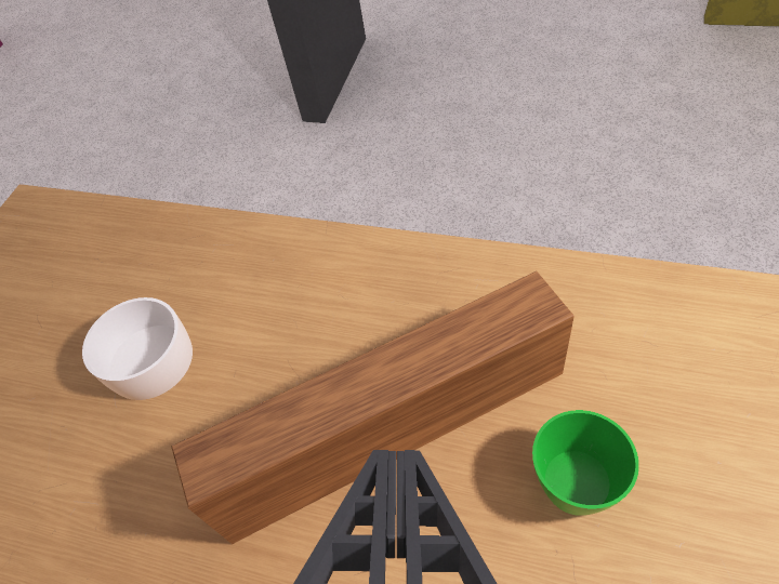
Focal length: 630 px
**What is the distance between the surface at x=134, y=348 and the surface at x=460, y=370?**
25.6 cm

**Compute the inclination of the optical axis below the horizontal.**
53 degrees

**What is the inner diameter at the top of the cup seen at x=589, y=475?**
5.1 cm

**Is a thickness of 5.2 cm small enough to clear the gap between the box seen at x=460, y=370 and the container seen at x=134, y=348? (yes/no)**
Yes

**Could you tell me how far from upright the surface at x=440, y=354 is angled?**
90 degrees

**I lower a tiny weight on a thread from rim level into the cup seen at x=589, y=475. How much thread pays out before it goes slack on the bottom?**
3.7 cm

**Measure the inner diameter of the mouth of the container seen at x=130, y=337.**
6.2 cm

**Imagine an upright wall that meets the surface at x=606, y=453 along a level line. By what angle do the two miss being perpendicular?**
76 degrees

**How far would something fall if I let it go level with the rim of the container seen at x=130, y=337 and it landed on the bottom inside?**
3.0 cm

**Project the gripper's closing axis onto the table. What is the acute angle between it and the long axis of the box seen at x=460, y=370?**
26 degrees

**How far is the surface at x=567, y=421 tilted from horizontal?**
81 degrees

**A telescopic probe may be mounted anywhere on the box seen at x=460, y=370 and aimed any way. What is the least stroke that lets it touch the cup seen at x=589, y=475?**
3.6 cm

